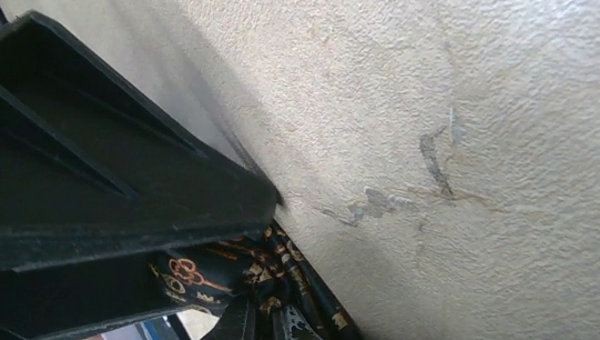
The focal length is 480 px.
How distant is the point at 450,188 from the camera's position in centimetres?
8.3

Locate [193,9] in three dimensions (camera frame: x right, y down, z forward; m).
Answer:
(-0.029, -0.044, 0.131)

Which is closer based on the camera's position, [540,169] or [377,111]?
[540,169]

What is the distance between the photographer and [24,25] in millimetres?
118

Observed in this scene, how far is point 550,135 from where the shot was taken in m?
0.066

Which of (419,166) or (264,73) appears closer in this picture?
(419,166)

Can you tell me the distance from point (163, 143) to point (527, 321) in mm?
95

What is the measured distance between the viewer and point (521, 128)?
0.069m

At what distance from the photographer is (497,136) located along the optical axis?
73mm

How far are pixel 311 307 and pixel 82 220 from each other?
63mm

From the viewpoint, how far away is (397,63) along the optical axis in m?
0.082

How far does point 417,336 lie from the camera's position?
4.23 inches

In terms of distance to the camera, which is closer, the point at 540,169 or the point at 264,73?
the point at 540,169

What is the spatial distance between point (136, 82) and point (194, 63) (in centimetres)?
5.8

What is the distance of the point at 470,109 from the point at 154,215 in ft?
0.253

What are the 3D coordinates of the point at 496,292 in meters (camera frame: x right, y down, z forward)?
(0.034, 0.021, 0.084)

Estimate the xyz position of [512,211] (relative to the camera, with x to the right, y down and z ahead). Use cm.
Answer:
(3.3, 0.6, 7.6)

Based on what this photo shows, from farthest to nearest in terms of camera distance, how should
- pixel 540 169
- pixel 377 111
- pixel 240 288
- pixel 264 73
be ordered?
pixel 240 288
pixel 264 73
pixel 377 111
pixel 540 169

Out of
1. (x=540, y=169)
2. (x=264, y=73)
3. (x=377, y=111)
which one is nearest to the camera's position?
(x=540, y=169)

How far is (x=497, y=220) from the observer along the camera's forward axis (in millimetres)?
78

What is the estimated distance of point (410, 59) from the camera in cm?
7.9

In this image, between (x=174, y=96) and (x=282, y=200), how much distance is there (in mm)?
60
